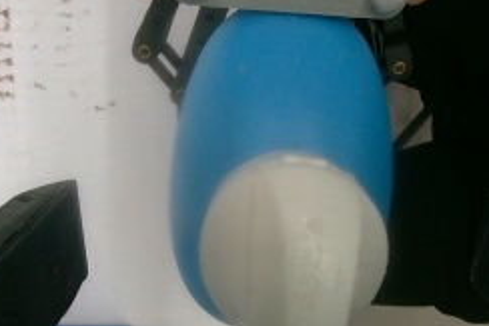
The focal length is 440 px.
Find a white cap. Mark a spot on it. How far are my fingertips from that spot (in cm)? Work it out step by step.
Where the fingertips would meet: at (271, 200), depth ~ 11.4 cm
White cap: at (295, 239), depth ~ 8.4 cm
Ahead = object depth - fingertip depth = 8.4 - 11.4 = -3.0 cm
Right of the fingertips ~ 0.2 cm
Down from the fingertips ~ 0.6 cm
Distance = sqrt(ahead**2 + right**2 + down**2) = sqrt((-3.0)**2 + 0.2**2 + 0.6**2) = 3.1 cm
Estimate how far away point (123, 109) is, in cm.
33.0
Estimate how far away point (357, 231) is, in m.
0.09
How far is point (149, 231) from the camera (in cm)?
35.8
